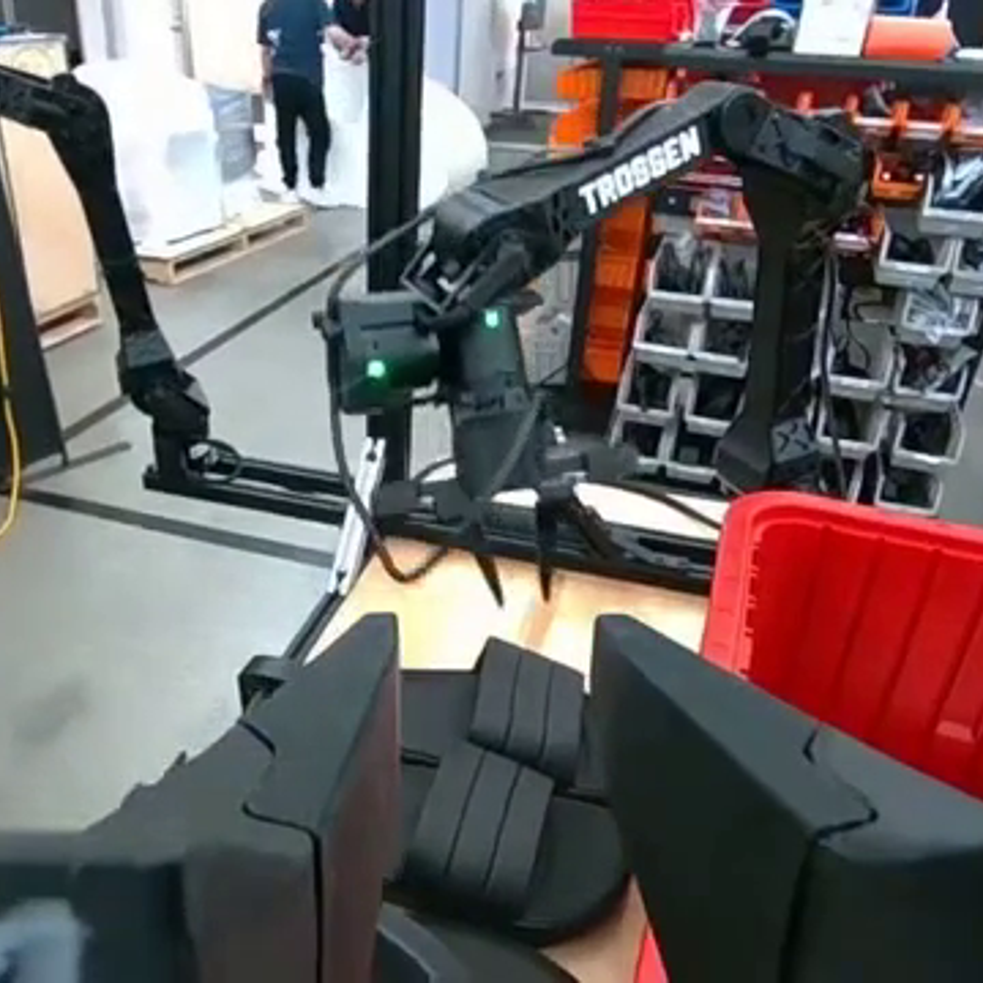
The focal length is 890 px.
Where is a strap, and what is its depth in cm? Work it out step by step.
Position in the image: (528, 686)
Edges: (479, 690), (580, 732)
Size in pixels = sqrt((580 - 479)^2 + (732 - 690)^2) = 109 px
Real size ≈ 7.6 cm
Distance from the camera = focal length * real size / size in pixels = 890 * 7.6 / 109 = 62.1 cm
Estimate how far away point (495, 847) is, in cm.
52.8
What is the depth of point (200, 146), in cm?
391.8
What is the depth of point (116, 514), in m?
2.328
